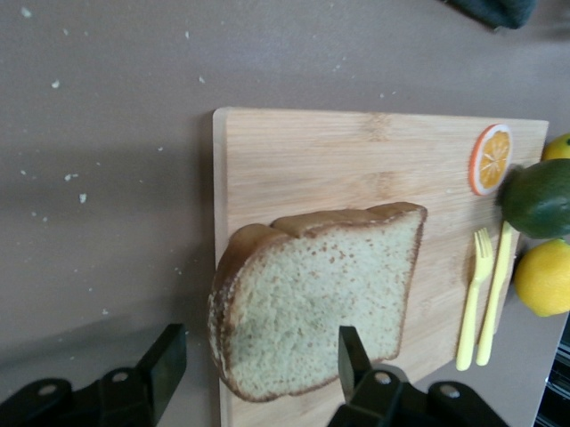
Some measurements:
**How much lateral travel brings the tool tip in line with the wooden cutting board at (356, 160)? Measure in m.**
right by 0.052 m

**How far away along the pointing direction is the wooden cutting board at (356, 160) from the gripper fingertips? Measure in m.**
0.051 m

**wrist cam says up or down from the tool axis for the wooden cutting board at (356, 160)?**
up

